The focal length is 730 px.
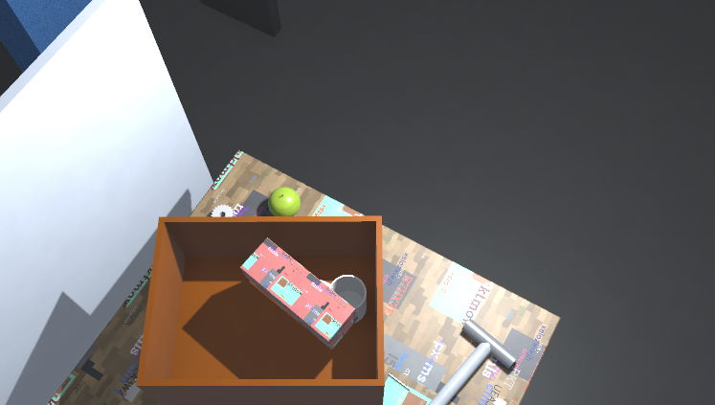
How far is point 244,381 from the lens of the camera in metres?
1.169

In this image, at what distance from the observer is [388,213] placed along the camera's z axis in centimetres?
235.4

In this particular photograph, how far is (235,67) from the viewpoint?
8.596 feet

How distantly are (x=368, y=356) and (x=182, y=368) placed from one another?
347 millimetres

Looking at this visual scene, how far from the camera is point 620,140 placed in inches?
97.01

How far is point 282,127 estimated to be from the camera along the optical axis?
2504 mm

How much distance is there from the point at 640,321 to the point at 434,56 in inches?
45.09

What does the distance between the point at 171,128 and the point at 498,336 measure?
80.4 centimetres

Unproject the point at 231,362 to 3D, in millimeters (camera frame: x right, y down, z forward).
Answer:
(-235, 298, 1351)

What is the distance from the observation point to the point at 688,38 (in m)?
2.648

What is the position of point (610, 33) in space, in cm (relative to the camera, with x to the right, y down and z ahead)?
(92.5, -61.7, 266.3)

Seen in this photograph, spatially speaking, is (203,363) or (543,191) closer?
(203,363)

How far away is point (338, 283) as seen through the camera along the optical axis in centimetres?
135.6

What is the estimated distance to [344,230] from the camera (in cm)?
132.6

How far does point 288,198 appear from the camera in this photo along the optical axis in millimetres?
1438

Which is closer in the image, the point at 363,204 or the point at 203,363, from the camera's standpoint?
the point at 203,363

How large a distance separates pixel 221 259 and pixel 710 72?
1.987 metres

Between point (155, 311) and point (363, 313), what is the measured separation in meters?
0.379

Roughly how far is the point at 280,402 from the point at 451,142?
1.383 m

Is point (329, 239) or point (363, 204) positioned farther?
point (363, 204)

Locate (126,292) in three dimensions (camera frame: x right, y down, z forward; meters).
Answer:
(-0.549, 0.214, 1.724)
